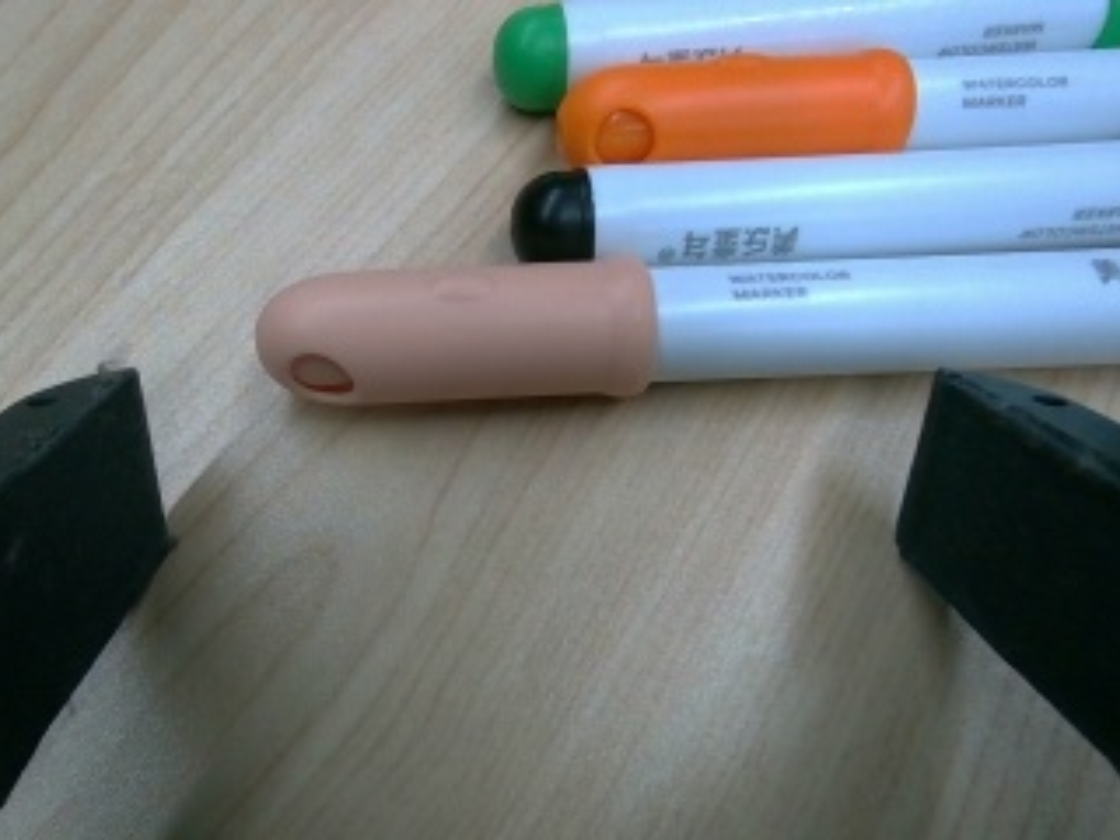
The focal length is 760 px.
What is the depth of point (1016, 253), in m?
0.096
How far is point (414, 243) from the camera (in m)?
0.111
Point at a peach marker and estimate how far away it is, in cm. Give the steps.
Location: (712, 323)
Endpoints: (735, 268), (740, 376)
Size in pixels = √((740 − 735)² + (376 − 268)²) = 108 px
Actual size ≈ 1.3 cm
Distance from the camera = focal length × actual size / size in pixels = 760 × 1.3 / 108 = 9.1 cm
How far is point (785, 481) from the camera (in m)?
0.098
